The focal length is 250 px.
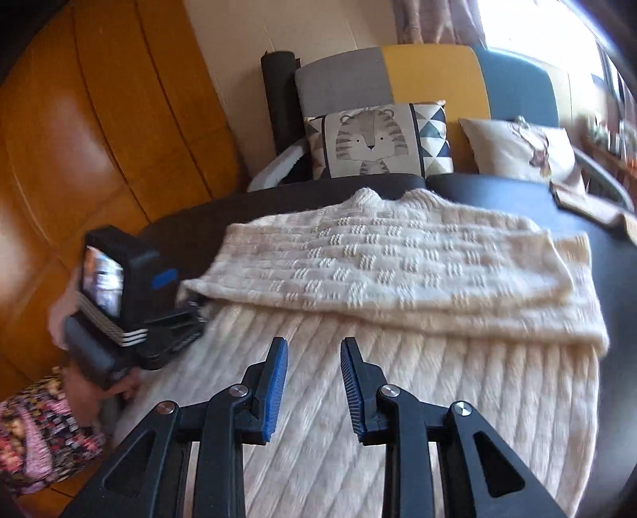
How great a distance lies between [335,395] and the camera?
148mm

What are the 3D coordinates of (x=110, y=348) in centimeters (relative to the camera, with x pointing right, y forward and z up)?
(-15.8, 13.3, -5.6)

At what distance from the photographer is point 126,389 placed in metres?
0.140

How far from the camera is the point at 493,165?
0.551m

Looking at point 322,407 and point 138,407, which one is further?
point 138,407

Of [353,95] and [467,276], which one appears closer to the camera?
[467,276]

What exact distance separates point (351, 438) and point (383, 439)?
0.251 ft

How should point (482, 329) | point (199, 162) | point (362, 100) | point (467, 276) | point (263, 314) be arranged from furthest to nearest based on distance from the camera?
point (199, 162), point (362, 100), point (263, 314), point (467, 276), point (482, 329)

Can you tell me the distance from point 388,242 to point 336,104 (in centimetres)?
83.7

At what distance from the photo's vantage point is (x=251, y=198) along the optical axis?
50.7 centimetres

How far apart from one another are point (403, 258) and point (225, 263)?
0.217m

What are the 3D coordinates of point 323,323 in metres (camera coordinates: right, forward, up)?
(0.008, 0.195, -0.038)

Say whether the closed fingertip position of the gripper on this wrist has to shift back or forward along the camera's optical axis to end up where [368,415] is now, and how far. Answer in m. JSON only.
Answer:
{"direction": "back", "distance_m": 0.061}

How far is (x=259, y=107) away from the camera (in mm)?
1052

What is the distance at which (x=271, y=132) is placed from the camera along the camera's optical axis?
1151 millimetres

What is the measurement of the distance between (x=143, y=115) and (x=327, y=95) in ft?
2.502

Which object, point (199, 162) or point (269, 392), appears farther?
point (199, 162)

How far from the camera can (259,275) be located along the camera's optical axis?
25.1 cm

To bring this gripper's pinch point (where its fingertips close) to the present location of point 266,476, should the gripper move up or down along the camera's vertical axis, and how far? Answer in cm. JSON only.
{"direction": "down", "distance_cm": 9.2}

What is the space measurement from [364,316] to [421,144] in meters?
0.721

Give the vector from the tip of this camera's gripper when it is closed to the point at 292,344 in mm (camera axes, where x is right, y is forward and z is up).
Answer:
(-18, 60, -18)

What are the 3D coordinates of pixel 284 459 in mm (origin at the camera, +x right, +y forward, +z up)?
(-19, 123, -117)

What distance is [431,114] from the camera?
0.604 meters

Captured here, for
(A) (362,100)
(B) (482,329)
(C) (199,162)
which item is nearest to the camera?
(B) (482,329)

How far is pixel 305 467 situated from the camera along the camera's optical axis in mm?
116

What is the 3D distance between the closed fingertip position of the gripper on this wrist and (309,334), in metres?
0.063

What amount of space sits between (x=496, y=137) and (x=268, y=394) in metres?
0.899
